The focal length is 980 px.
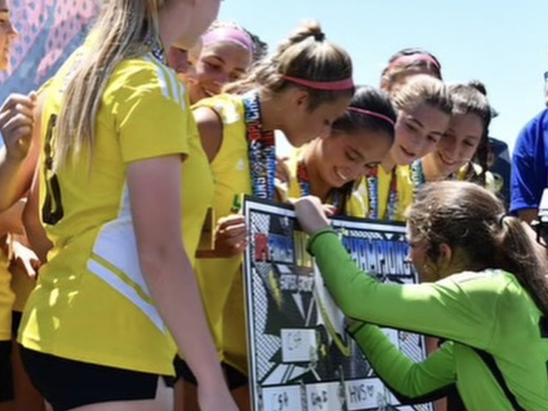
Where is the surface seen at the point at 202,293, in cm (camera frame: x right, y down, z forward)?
(-21, 26, 288)

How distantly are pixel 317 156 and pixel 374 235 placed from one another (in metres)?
0.33

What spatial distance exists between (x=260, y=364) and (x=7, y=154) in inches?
35.0

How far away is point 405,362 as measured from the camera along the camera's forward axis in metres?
3.15

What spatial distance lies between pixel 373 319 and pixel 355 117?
75cm

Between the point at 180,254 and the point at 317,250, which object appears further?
the point at 317,250

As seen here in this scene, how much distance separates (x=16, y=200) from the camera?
2510mm

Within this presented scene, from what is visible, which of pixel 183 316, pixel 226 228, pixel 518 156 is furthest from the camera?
pixel 518 156

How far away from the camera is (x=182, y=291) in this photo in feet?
6.28

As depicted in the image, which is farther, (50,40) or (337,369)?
(50,40)

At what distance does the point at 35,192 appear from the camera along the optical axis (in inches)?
96.2

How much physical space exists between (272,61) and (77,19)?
8.21 ft

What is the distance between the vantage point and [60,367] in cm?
198

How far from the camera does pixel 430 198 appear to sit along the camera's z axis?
9.99 ft

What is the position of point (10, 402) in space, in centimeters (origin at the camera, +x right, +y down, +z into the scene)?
(-79, 59, 297)

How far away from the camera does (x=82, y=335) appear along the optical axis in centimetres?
196

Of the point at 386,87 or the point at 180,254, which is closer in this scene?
the point at 180,254

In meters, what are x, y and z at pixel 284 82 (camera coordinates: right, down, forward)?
(0.03, -0.37, 2.94)

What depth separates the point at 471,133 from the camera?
14.3 feet

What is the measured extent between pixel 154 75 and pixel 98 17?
0.32 m

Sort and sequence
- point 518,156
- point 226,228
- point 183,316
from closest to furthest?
1. point 183,316
2. point 226,228
3. point 518,156

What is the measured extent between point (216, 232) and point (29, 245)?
60cm

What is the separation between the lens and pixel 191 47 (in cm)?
228
